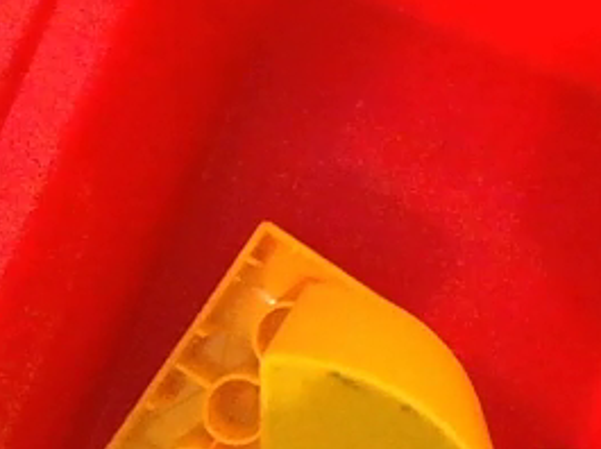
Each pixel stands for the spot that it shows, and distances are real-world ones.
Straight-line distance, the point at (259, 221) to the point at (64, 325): 57mm.
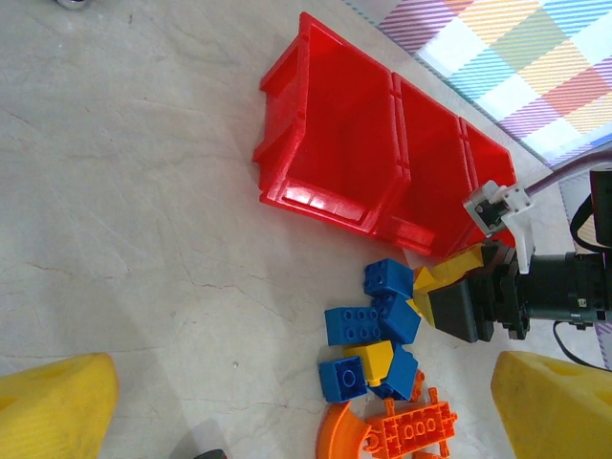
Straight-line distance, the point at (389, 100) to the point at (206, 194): 212mm.
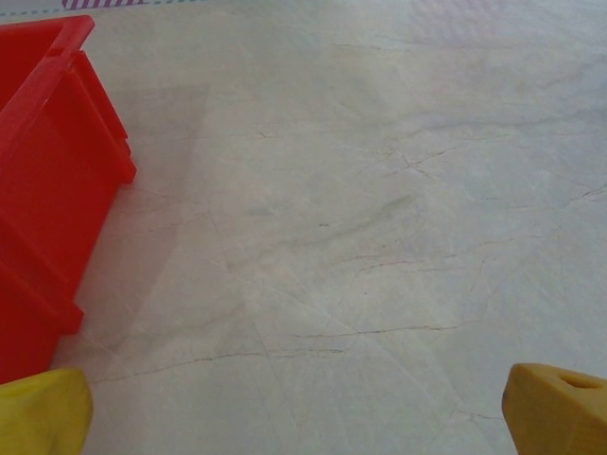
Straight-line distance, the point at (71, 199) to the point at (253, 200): 85mm.
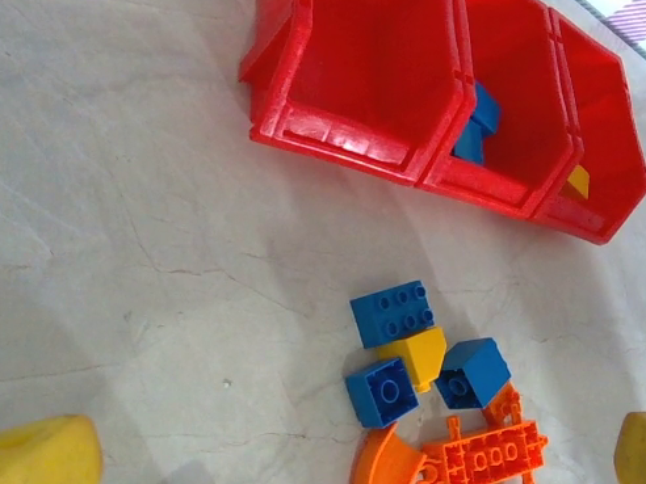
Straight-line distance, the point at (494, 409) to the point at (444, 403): 42mm.
